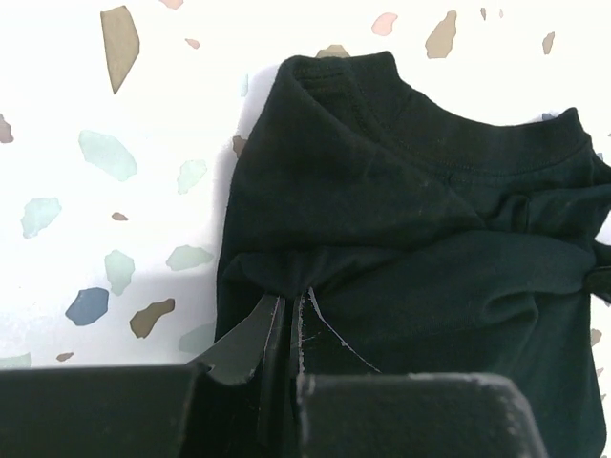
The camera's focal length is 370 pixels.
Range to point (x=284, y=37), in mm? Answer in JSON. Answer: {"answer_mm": 142}
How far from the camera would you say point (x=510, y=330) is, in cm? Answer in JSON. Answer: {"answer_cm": 19.8}
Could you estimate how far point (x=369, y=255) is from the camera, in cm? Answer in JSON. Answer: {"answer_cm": 16.5}
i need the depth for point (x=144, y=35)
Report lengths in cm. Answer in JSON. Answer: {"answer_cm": 12.3}
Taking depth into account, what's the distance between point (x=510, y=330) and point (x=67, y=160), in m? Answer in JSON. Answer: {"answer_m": 0.216}
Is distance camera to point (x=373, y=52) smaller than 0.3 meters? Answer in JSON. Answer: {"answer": true}
